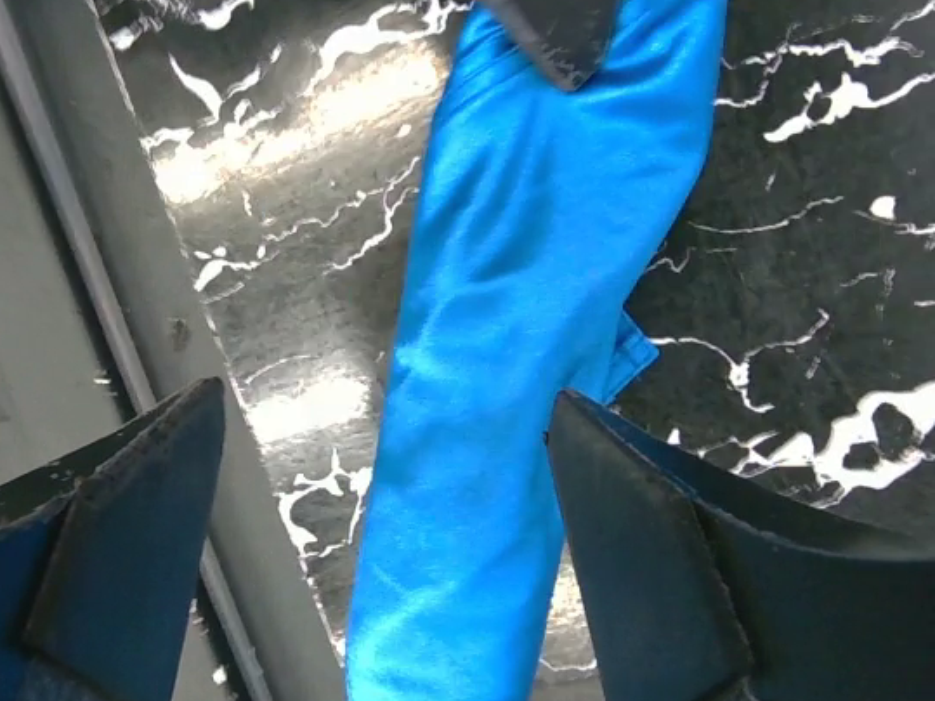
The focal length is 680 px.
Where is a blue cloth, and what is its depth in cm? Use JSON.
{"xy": [555, 189], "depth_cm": 17.2}
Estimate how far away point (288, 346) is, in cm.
21.9
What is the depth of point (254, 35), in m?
0.21
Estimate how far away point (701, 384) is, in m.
0.20
